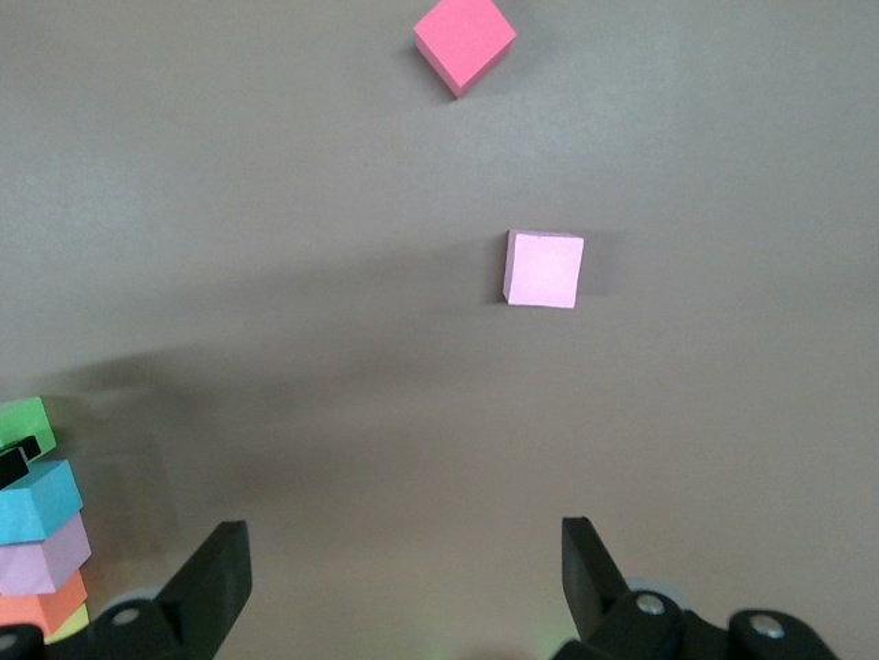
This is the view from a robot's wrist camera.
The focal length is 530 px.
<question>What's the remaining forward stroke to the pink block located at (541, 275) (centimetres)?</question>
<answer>31.2</answer>
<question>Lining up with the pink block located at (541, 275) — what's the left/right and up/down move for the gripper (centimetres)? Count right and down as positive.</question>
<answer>+10.0, -7.3</answer>
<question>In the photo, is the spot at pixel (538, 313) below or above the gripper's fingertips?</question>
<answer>above</answer>
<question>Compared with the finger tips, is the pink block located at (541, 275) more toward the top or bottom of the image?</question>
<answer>top</answer>
